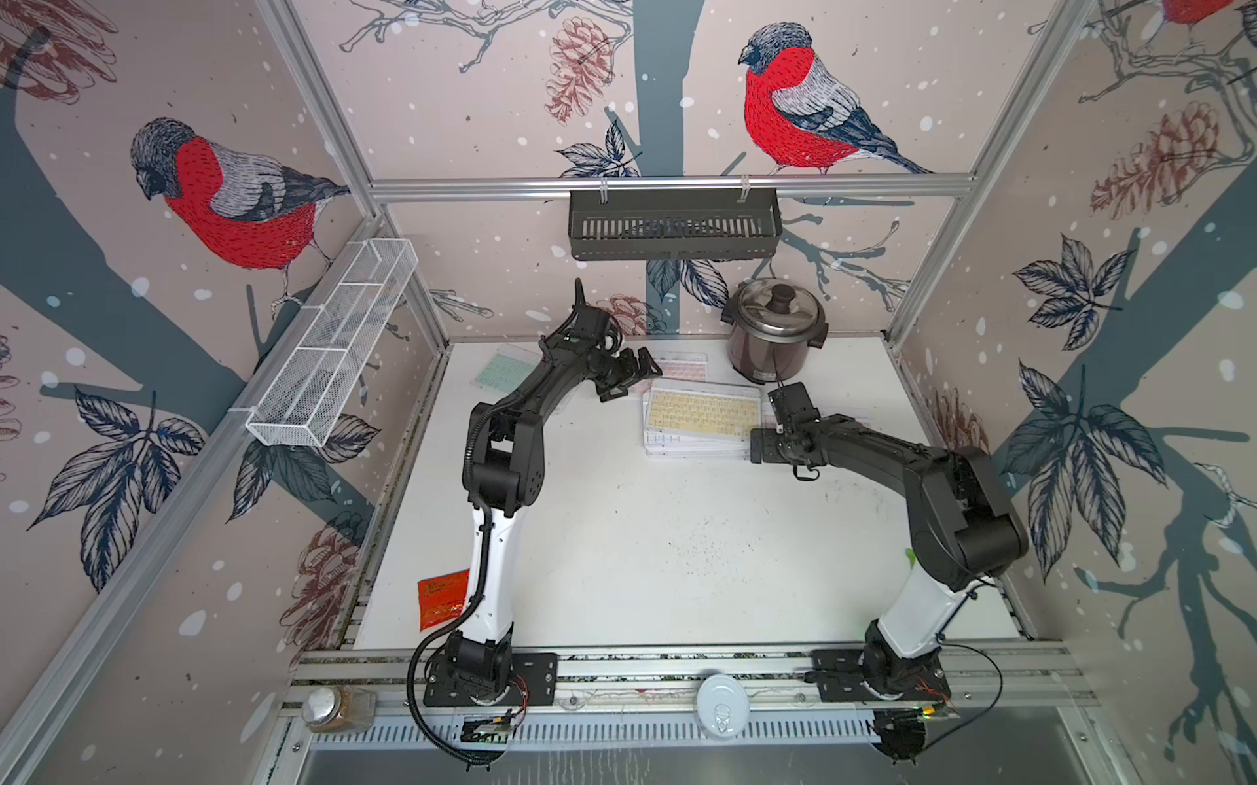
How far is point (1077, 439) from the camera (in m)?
0.722
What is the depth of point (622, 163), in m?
0.944
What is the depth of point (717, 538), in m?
0.899
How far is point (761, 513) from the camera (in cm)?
92.5
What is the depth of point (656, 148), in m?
0.924
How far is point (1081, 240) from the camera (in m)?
0.708
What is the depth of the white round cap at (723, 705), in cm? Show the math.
Endpoints: (696, 705), (750, 705)
Actual size ≈ 7.7 cm
Apparent size = 750 - 696 = 54 px
Focal length ≈ 480 px
Depth = focal length × actual size / apparent size = 480 × 7.7 / 54 = 68.4 cm
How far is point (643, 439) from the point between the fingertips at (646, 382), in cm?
12.2
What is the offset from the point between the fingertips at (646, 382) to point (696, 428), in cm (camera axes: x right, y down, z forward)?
10.7, 9.8, -0.5
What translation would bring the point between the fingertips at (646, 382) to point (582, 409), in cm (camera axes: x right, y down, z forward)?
-14.8, 6.3, 8.7
